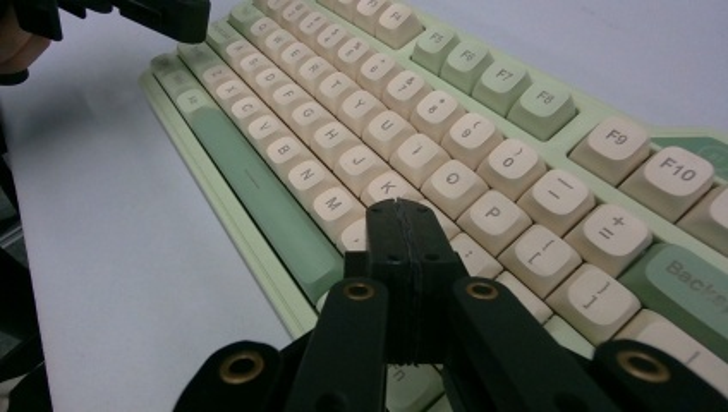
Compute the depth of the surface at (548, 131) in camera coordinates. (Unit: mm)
Close to 136 millimetres.
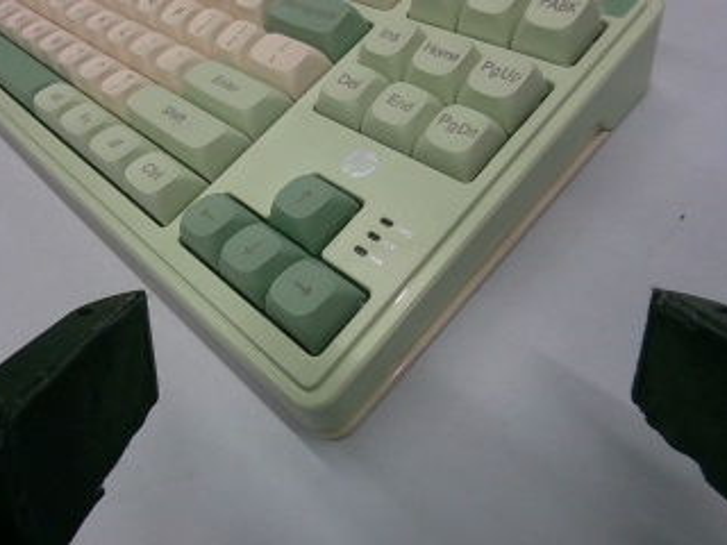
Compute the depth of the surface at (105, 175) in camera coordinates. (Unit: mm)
Close to 157 millimetres.
